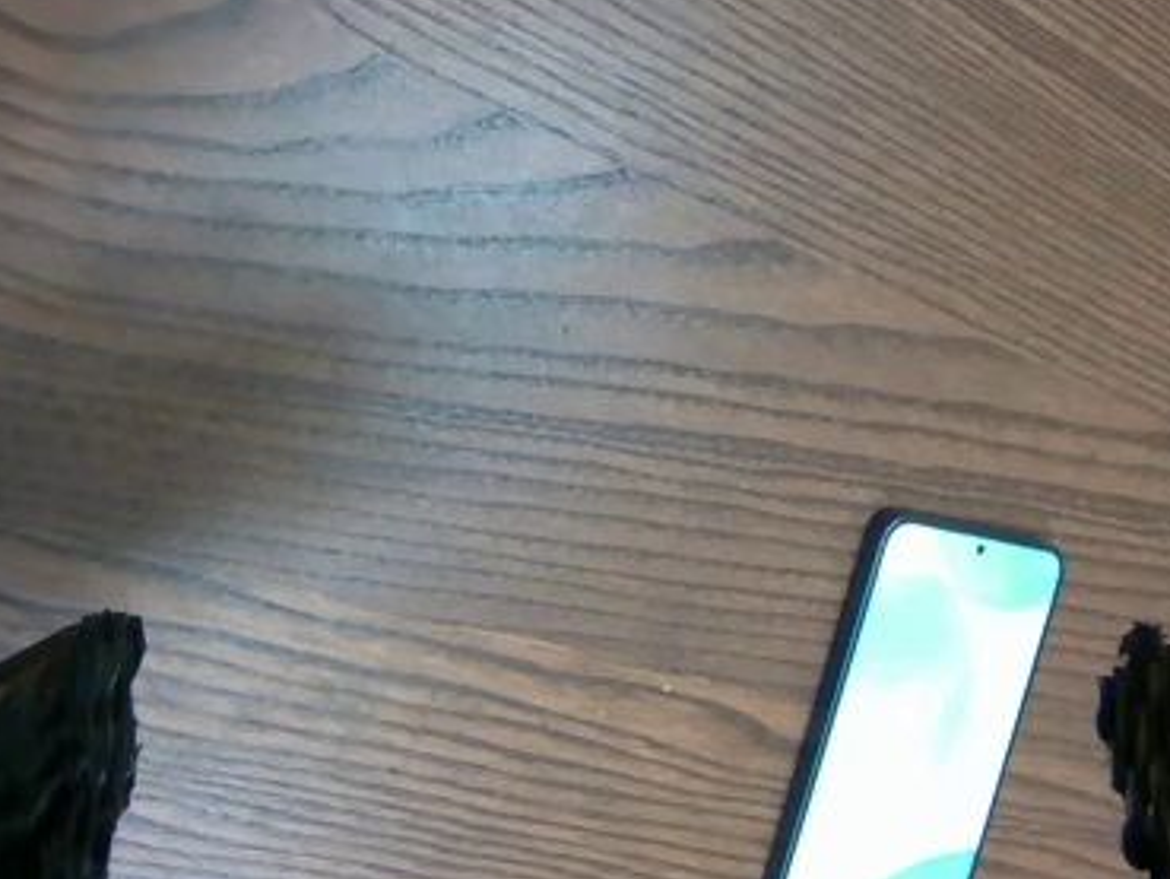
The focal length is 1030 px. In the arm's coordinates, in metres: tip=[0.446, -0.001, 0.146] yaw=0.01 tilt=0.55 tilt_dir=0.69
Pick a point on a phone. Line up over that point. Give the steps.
Phone: at (955, 585)
Where the gripper would land: (340, 395)
Offset right in the picture ≈ 0.175 m
Offset up in the picture ≈ -0.070 m
Picture right, in the arm's axes = (cos(yaw), sin(yaw)) = (cos(0.01), sin(0.01)) = (1.000, 0.010)
Picture up, in the arm's axes = (-sin(yaw), cos(yaw)) = (-0.010, 1.000)
Move = offset right · picture right + offset up · picture up = 0.175 · (1.000, 0.010) + (-0.070) · (-0.010, 1.000) = (0.176, -0.068) m
Target = tip + move = (0.446, -0.001) + (0.176, -0.068) = (0.622, -0.069) m
Distance to move = √(0.176² + (-0.068)²) = 0.189 m
Lined up before moving (within 0.02 m)? 0.189 ≥ 0.02, so no
